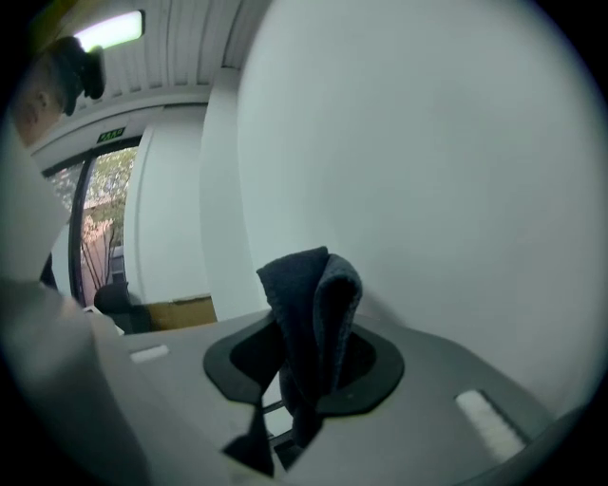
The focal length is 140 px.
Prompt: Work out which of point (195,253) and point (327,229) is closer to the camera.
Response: point (327,229)

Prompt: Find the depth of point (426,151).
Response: 0.065 meters

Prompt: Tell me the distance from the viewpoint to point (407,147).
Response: 0.075 meters

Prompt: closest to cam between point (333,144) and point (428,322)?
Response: point (428,322)

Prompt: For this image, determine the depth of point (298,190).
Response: 0.201 meters

